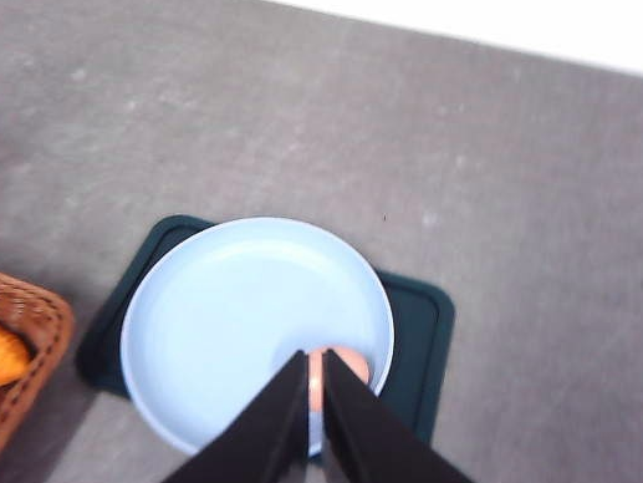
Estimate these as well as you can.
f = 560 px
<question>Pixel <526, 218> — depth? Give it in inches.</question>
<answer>Approximately 20.5 inches.</answer>
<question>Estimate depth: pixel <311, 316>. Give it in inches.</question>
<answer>It's about 17.7 inches away.</answer>
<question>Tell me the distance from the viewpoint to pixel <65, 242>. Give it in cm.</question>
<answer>Roughly 48.7 centimeters from the viewpoint.</answer>
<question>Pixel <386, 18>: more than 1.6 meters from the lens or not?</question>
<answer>No.</answer>
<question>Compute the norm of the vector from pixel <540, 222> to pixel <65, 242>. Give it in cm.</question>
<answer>42.4 centimeters or so.</answer>
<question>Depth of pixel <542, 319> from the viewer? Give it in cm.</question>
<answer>46.3 centimeters from the camera.</answer>
